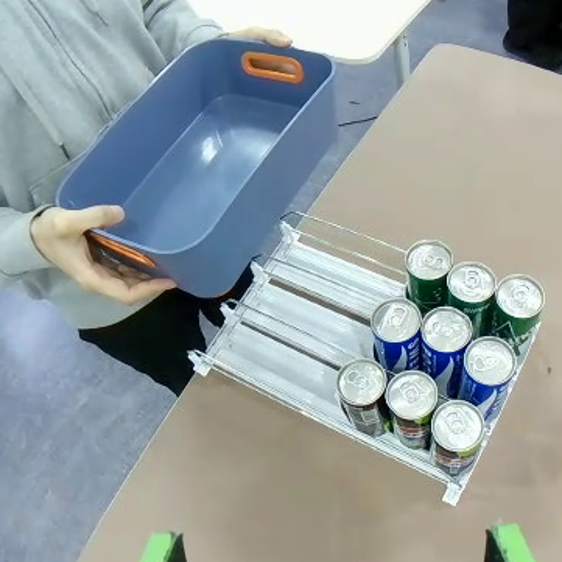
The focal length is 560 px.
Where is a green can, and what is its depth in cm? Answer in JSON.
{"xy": [470, 282], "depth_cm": 56.8}
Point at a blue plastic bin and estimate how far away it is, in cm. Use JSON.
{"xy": [207, 158], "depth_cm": 60.9}
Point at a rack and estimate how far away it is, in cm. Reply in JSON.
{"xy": [298, 326], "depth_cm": 73.2}
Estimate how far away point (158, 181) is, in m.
0.588
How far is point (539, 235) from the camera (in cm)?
74.0
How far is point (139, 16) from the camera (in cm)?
58.3
